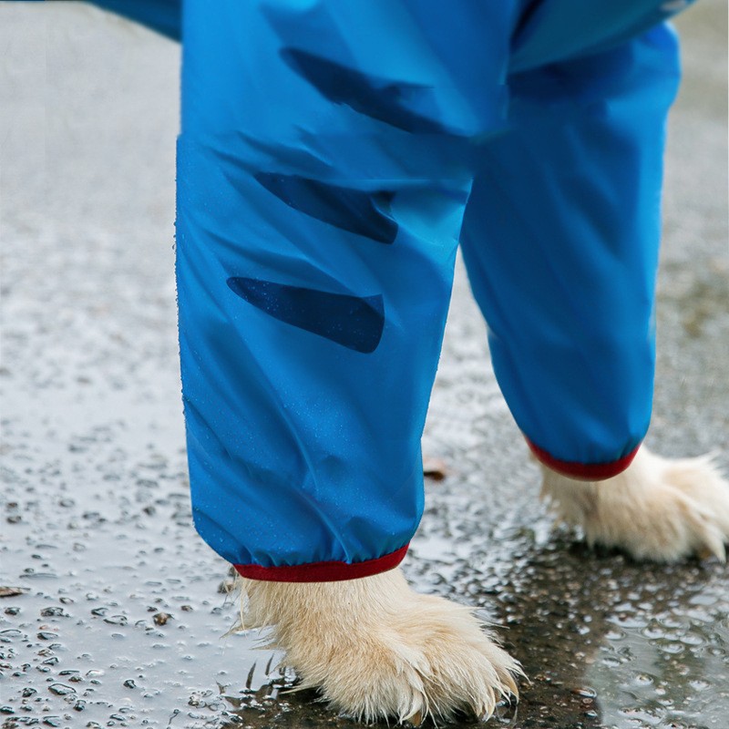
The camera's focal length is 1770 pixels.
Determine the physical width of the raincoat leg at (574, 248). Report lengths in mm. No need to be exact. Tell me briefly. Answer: About 81 mm across.
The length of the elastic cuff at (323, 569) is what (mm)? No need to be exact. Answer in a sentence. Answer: It comes to about 65 mm.
